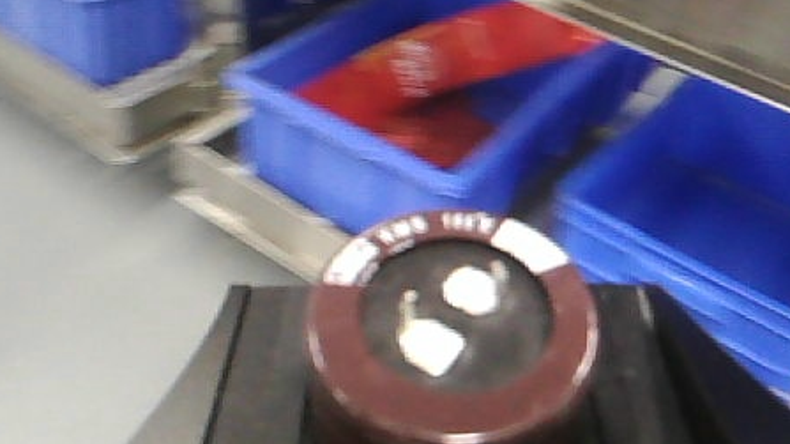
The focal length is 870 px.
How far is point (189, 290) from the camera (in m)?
1.38
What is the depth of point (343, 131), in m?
1.03
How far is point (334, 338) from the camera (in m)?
0.10
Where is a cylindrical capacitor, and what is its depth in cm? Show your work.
Position in the image: (453, 321)
Opposite edges: (313, 388), (585, 388)
Size in the image = 585 - 313 = 272 px
True size: about 3.0 cm
Depth = focal length * true size / size in the image = 870 * 3.0 / 272 = 9.6 cm
